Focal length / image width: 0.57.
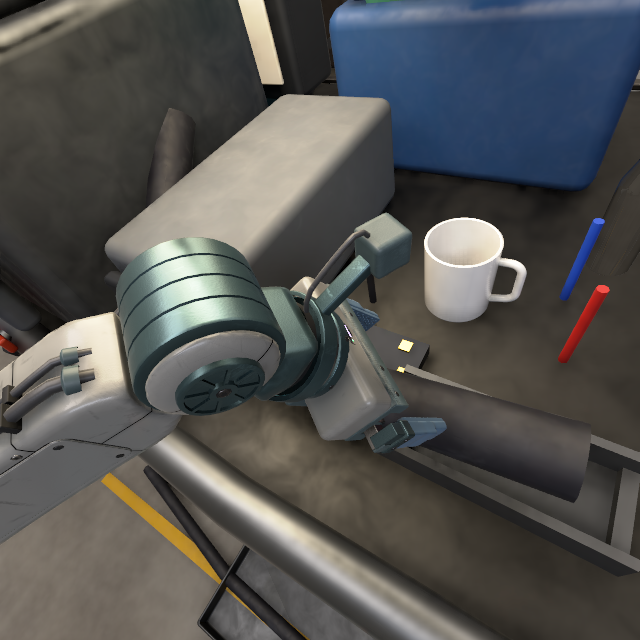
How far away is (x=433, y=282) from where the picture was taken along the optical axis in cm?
53.0

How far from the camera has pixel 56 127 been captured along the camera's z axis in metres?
0.478

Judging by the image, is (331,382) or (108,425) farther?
(331,382)

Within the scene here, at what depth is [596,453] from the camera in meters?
0.402

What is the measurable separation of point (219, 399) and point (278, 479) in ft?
1.144

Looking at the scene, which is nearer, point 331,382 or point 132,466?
point 331,382

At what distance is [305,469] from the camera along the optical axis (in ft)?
1.574

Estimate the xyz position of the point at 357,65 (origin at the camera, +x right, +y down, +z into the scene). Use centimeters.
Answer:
(7.0, -47.7, 70.6)

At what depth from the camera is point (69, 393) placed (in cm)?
16.0

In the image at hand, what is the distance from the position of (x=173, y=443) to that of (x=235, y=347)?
378 mm

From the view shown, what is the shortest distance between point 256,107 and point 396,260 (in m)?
0.684

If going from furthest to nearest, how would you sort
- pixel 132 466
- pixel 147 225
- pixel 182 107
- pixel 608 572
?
pixel 132 466
pixel 182 107
pixel 147 225
pixel 608 572

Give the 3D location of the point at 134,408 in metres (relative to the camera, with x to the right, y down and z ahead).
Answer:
(-0.085, 0.040, 0.172)

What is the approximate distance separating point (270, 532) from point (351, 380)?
250mm

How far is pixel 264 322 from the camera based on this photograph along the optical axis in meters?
0.165

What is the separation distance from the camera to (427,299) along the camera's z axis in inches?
22.73

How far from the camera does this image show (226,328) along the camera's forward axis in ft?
0.510

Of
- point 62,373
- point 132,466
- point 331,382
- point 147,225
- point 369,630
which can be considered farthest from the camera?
point 132,466

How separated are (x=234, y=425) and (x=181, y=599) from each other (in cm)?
98.9

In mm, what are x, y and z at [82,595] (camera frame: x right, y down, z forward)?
(-768, 891, 1220)

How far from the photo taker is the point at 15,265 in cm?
51.0

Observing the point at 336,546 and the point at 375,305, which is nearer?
the point at 336,546

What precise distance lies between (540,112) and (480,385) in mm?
459
